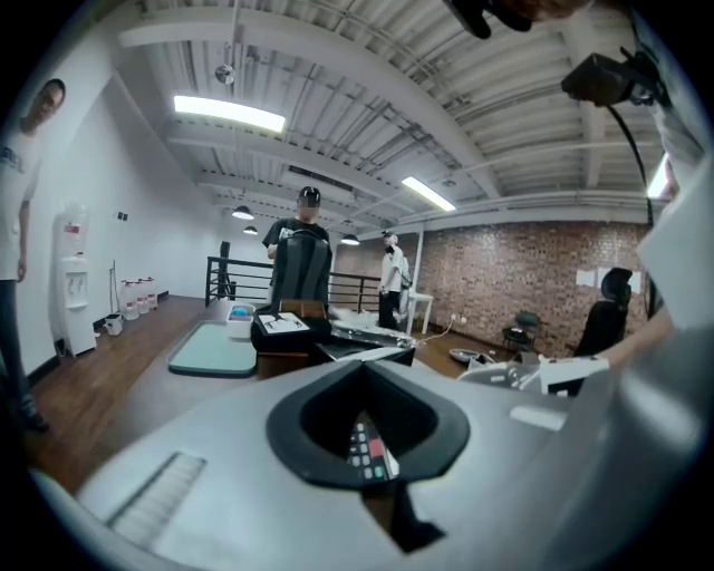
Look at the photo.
The point at [347, 183] — depth? In centimeters, please. Number only.
278

Tell me the distance between the camera and the point at [372, 154]. In centimeters, please. Number only.
226

Based on this photo, what's the distance between the point at [347, 183] and the point at [203, 232]? In centimeters, please. Number only.
396

depth of the point at [203, 232] relative to the point at [471, 142], how much more
In centimeters, please. Number only.
196

How far is the point at [459, 309] from the point at [372, 154]? In centimeters, please. Number only.
329

Measure the straight-line distance from the point at [471, 142] to the point at [481, 290]. In centimeters, please. Number only.
250

